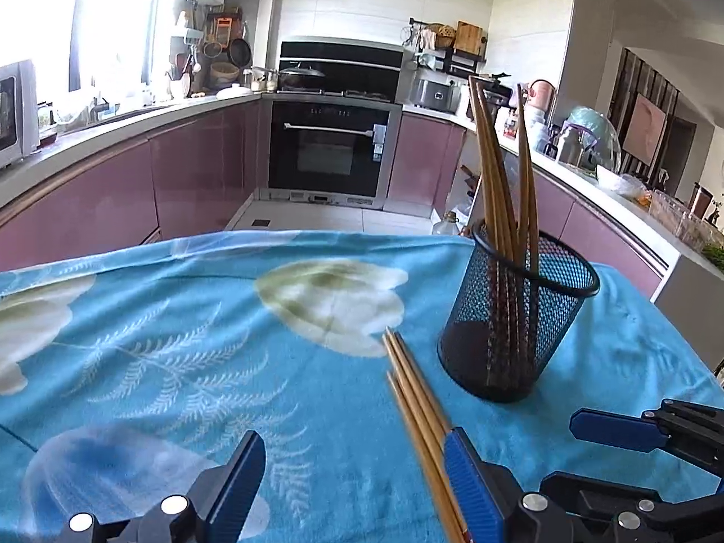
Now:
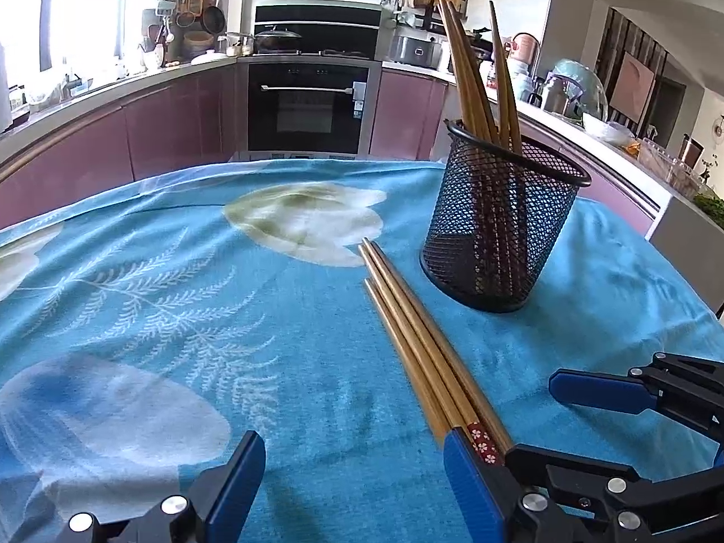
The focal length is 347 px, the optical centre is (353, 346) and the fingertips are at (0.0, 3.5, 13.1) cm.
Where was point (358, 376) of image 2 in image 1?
[379, 466]
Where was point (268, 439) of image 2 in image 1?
[302, 520]
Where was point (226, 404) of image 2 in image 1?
[265, 487]
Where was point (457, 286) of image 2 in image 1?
[470, 379]
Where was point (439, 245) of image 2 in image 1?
[456, 336]
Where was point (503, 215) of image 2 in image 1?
[516, 315]
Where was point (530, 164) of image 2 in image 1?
[545, 283]
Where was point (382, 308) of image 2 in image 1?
[401, 401]
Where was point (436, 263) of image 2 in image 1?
[452, 356]
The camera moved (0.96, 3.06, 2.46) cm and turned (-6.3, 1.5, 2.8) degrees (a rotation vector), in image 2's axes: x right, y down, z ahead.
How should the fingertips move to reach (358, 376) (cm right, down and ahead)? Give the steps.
In image 1: (379, 466)
Lens distortion: too large to triangulate
Depth by eye ≈ 16.0 cm
Right of the camera = (x − centre x) × depth / focal length = (358 − 353) × 16.0 / 347 = 0.2 cm
Down from the camera = (y − centre y) × depth / focal length = (376 − 346) × 16.0 / 347 = 1.4 cm
From the fingertips = (right, down, depth) − fingertips = (0.2, 1.4, 16.0) − (0.0, 3.5, 13.1) = (0.2, -2.1, 2.9) cm
Between the fingers? no
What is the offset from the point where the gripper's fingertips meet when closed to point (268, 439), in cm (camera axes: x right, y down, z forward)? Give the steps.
In image 1: (302, 520)
Lens distortion: too large to triangulate
Depth by eye ≈ 13.4 cm
Right of the camera ≈ -3.4 cm
Down from the camera ≈ 3.8 cm
From the fingertips = (right, down, depth) − fingertips = (-3.4, 3.8, 13.4) − (0.0, 3.5, 13.1) = (-3.4, 0.3, 0.3) cm
Between the fingers? maybe
